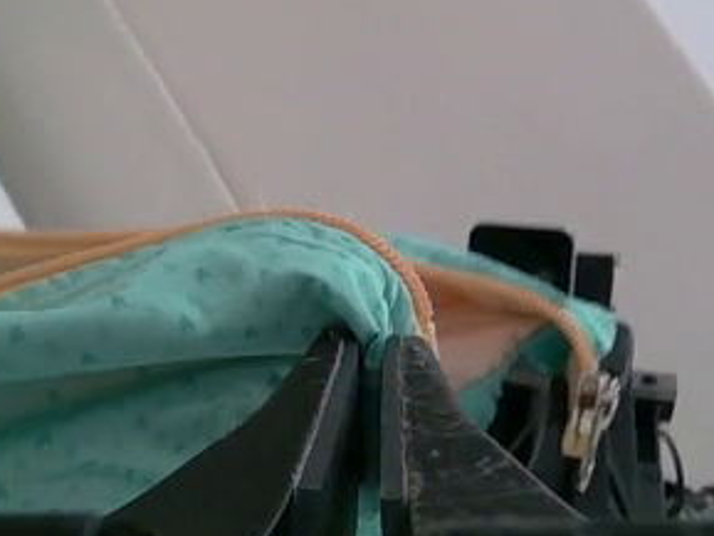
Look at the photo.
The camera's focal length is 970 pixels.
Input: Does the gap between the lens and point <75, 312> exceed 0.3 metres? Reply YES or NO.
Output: NO.
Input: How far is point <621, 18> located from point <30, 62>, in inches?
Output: 19.6 inches.
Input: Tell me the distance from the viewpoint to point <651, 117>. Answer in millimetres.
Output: 758 millimetres.
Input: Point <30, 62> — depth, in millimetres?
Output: 839 millimetres.
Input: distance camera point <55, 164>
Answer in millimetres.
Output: 833 millimetres.
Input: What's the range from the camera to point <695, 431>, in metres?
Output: 0.745 metres.
